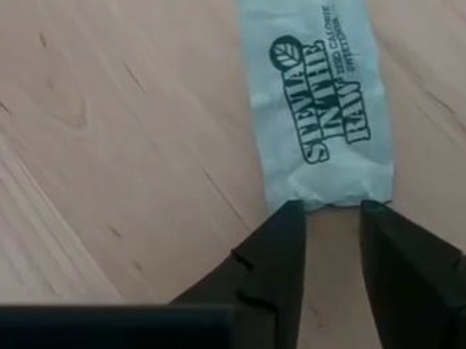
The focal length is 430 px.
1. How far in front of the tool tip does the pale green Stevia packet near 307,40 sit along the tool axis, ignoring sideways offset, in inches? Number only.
0.6
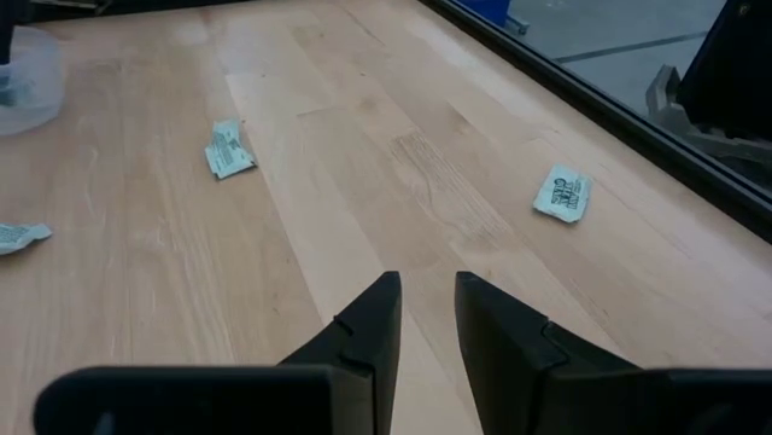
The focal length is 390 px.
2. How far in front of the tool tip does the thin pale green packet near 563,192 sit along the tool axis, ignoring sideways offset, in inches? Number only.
7.3
